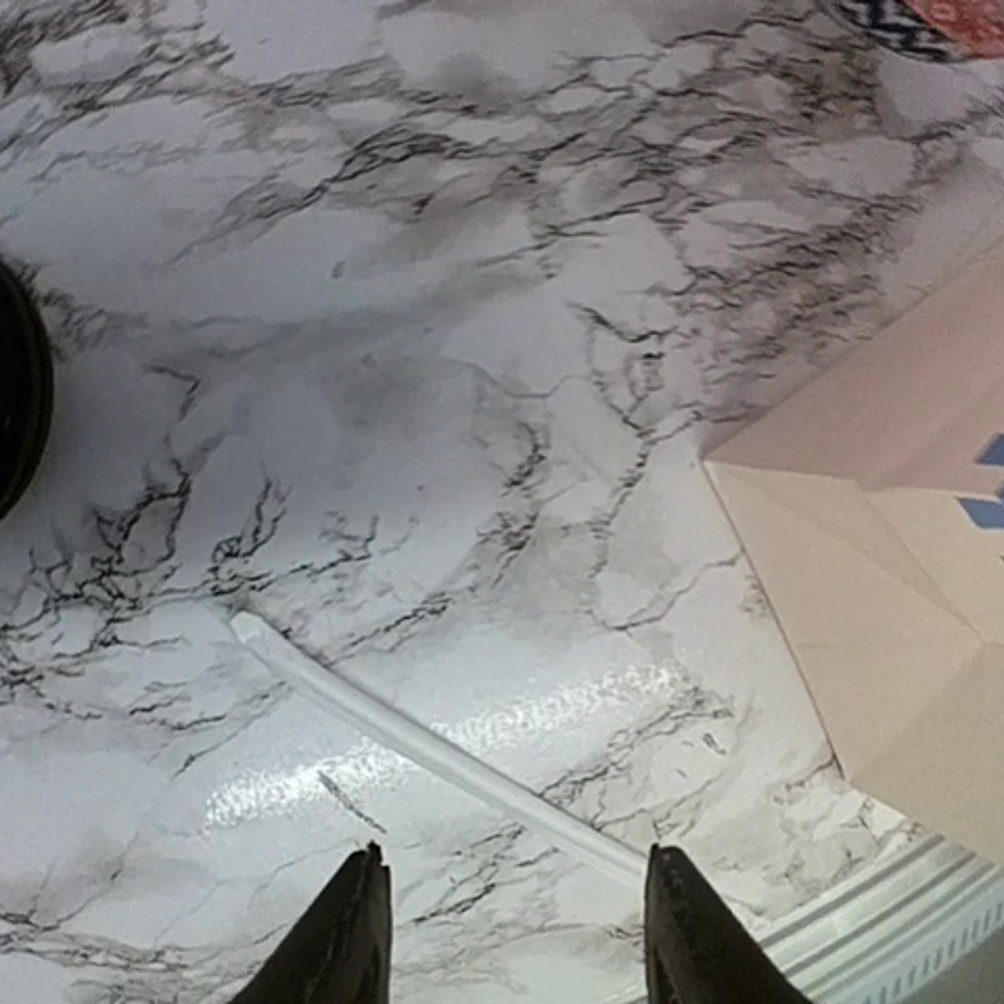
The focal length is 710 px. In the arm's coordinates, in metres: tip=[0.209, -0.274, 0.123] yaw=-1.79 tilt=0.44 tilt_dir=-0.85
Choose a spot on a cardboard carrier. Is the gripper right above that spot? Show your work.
Cardboard carrier: pixel (946, 511)
Spot straight below the gripper: (413, 670)
Gap right in the picture ≈ 0.105 m
Gap up in the picture ≈ 0.049 m
Picture right, in the arm's axes = (cos(yaw), sin(yaw)) = (cos(-1.79), sin(-1.79)) = (-0.217, -0.976)
Picture up, in the arm's axes = (-sin(yaw), cos(yaw)) = (0.976, -0.217)
Move = gap right · picture right + gap up · picture up = 0.105 · (-0.217, -0.976) + 0.049 · (0.976, -0.217) = (0.025, -0.113) m
Goal = tip + move = (0.209, -0.274) + (0.025, -0.113) = (0.234, -0.387) m
Length of the move = √(0.025² + (-0.113)²) = 0.116 m
Lined up (within 0.02 m)? 0.116 ≥ 0.02, so no
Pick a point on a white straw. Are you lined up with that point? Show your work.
White straw: pixel (314, 680)
Spot straight below the gripper: (413, 670)
Gap right in the picture ≈ -0.028 m
Gap up in the picture ≈ -0.001 m
Picture right, in the arm's axes = (cos(yaw), sin(yaw)) = (cos(-1.79), sin(-1.79)) = (-0.217, -0.976)
Picture up, in the arm's axes = (-sin(yaw), cos(yaw)) = (0.976, -0.217)
Move = gap right · picture right + gap up · picture up = -0.028 · (-0.217, -0.976) + (-0.001) · (0.976, -0.217) = (0.005, 0.028) m
Goal = tip + move = (0.209, -0.274) + (0.005, 0.028) = (0.214, -0.246) m
Length of the move = √(0.005² + 0.028²) = 0.028 m
Lined up (within 0.02 m)? 0.028 ≥ 0.02, so no
